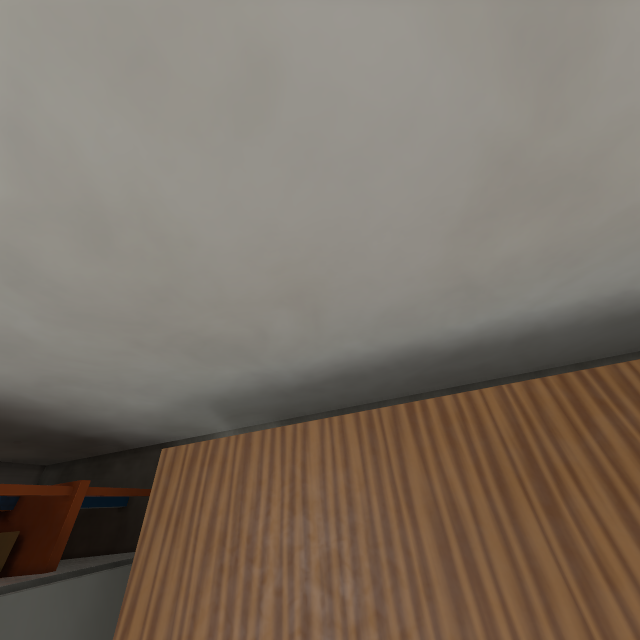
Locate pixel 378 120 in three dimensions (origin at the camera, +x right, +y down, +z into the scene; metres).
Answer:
(0.100, -0.340, 0.423)

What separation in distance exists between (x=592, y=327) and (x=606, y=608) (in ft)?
3.425

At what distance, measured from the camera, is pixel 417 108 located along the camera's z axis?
16.34 inches

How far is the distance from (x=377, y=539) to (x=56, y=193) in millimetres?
1012

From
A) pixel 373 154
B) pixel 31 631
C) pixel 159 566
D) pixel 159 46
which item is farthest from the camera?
pixel 31 631

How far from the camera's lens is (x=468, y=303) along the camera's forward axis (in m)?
0.862

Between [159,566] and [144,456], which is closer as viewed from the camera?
[159,566]

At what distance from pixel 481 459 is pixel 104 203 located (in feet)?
3.395

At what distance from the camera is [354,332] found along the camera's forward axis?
936 mm

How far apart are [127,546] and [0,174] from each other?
6.898ft

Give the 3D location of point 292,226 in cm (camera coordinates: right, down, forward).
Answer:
(-6.2, -21.2, 56.4)

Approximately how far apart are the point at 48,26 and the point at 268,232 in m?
0.380

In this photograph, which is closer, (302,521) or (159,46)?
(159,46)

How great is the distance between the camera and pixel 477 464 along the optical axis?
63.8cm

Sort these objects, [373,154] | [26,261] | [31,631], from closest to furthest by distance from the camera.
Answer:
[373,154]
[26,261]
[31,631]

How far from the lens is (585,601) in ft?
1.567

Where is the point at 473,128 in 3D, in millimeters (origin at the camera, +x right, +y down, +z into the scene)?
(276, -344, 446)

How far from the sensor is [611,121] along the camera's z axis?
1.506 feet

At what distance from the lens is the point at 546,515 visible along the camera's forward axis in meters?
0.555

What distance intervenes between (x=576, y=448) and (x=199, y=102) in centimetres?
105.7

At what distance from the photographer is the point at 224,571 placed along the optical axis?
661 millimetres

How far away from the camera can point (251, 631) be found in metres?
0.583
